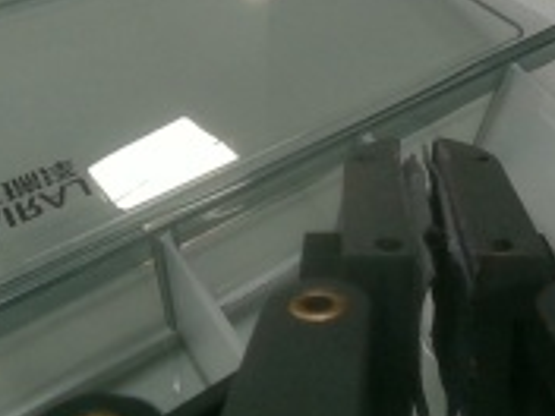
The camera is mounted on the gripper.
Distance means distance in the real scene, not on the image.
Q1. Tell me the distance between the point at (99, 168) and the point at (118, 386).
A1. 6.0 centimeters

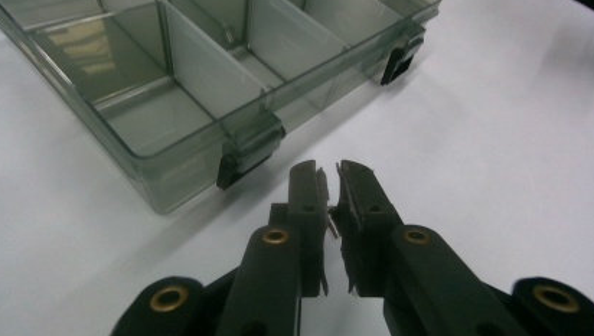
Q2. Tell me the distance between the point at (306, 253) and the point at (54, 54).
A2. 11.2 centimeters

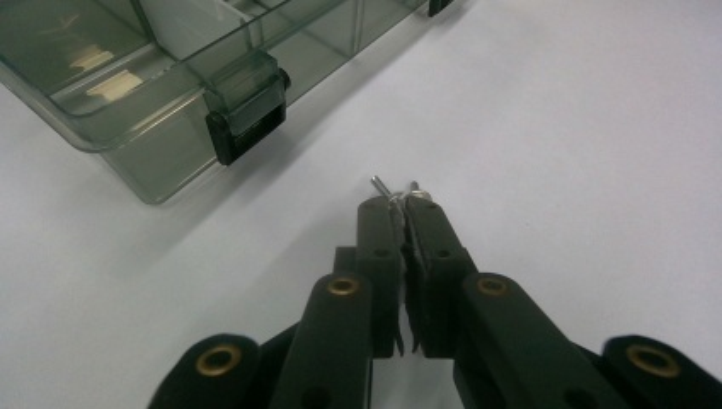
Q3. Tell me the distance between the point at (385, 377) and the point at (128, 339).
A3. 6.8 centimeters

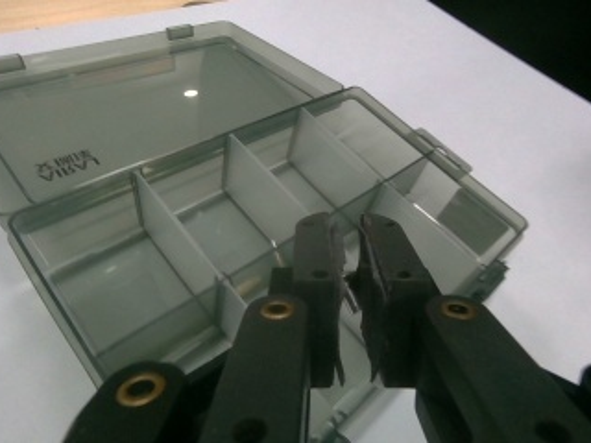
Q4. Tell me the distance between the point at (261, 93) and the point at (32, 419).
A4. 22.4 centimeters

